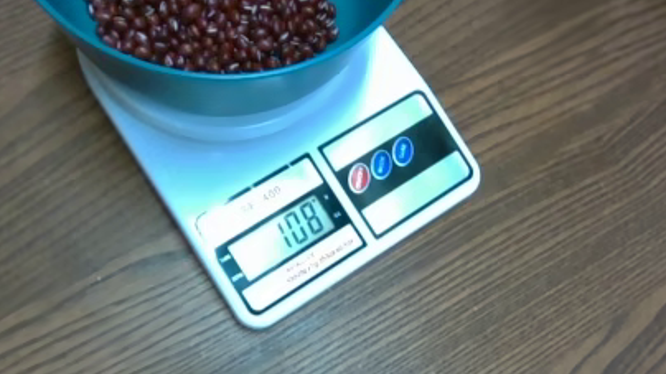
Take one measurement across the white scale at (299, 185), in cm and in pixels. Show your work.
Actual span: about 15.1 cm
Edges: (163, 199), (400, 49)
Span in the image = sqrt((400 - 163)^2 + (199 - 49)^2) = 280 px
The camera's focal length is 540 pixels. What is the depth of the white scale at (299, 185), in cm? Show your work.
Depth = focal length * actual span / span in the image = 540 * 15.1 / 280 = 29.1 cm
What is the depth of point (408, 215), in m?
0.276
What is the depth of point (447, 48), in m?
0.320
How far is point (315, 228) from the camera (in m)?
0.267
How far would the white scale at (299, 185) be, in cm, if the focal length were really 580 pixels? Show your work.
Depth = focal length * actual span / span in the image = 580 * 15.1 / 280 = 31.3 cm
